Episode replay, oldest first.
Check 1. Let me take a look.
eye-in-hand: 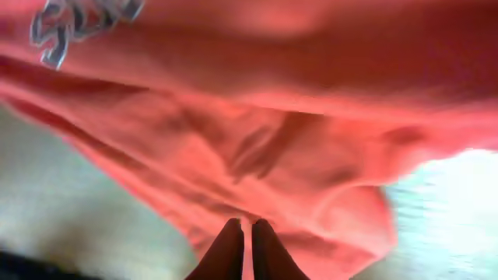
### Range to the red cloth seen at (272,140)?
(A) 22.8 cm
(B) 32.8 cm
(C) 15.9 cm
(C)

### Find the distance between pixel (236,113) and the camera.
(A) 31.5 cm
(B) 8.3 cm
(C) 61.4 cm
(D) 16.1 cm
(D)

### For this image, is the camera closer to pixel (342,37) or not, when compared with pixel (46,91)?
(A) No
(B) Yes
(B)

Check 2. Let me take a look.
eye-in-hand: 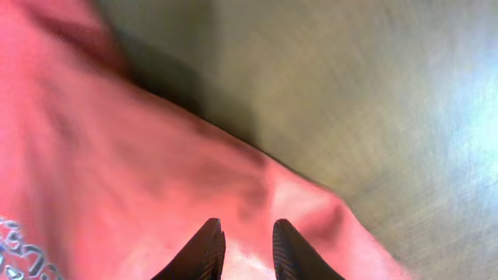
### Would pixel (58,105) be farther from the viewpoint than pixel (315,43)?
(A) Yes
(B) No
(A)

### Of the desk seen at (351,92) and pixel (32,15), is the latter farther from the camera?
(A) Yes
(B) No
(A)

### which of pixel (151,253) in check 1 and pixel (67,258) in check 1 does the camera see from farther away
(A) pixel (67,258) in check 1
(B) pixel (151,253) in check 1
(A)

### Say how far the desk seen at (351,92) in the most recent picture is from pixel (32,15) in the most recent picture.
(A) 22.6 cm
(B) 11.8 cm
(A)

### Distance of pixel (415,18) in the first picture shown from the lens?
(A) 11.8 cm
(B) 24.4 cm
(A)

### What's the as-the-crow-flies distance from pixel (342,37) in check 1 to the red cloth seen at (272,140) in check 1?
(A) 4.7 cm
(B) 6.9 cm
(B)

